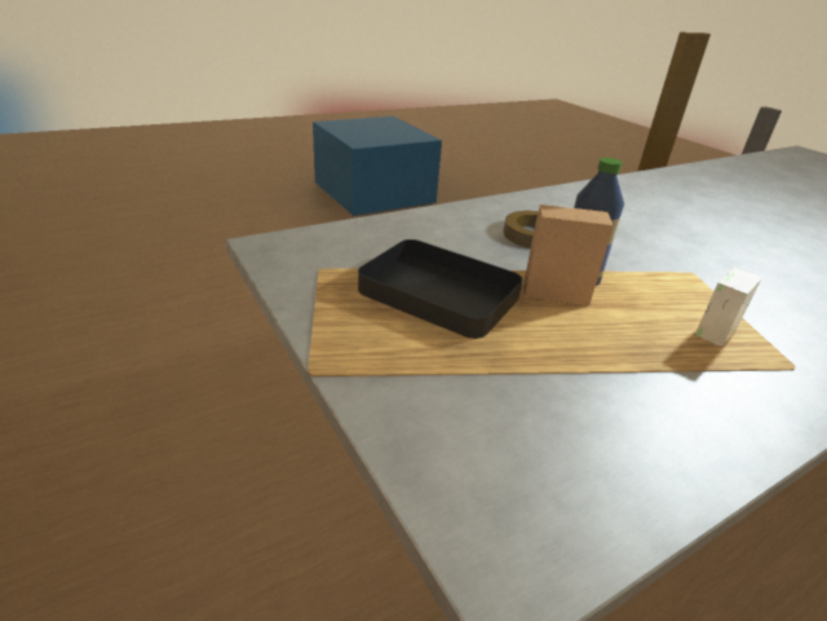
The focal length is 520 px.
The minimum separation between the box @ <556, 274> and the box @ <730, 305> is 0.139 m.
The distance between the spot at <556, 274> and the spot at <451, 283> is 0.149 m.
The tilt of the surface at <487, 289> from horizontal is 2 degrees.
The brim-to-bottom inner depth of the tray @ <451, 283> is 0.029 m.
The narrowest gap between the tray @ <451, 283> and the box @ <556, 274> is 0.008 m.
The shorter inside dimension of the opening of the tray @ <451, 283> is 0.143 m.
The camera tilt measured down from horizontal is 33 degrees.
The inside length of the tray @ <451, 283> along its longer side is 0.198 m.
